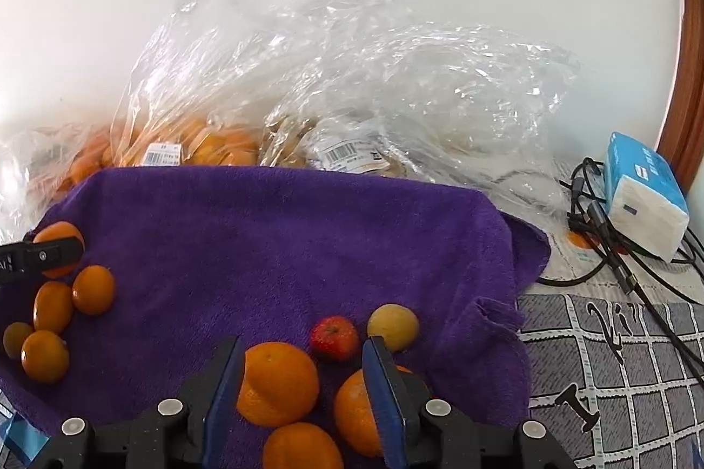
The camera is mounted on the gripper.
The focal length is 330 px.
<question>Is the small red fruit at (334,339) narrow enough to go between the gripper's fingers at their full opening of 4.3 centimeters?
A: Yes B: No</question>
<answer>A</answer>
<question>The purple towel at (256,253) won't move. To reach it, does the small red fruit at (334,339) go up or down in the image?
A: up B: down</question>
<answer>A</answer>
